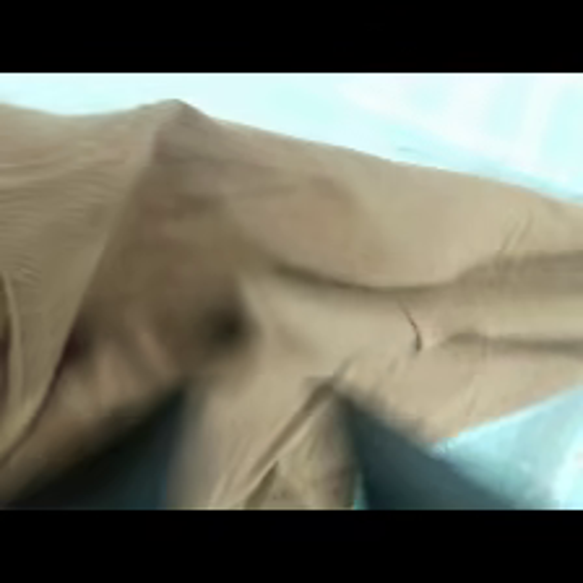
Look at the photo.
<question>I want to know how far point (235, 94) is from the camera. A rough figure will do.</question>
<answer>9in</answer>
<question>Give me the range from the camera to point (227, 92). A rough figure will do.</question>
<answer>9in</answer>
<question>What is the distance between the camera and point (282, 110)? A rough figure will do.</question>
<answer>9in</answer>
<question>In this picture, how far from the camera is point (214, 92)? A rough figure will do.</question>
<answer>9in</answer>
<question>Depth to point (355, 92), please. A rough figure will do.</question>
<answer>10in</answer>
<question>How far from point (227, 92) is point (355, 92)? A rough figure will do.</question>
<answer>3in</answer>
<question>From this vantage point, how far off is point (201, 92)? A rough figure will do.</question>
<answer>8in</answer>
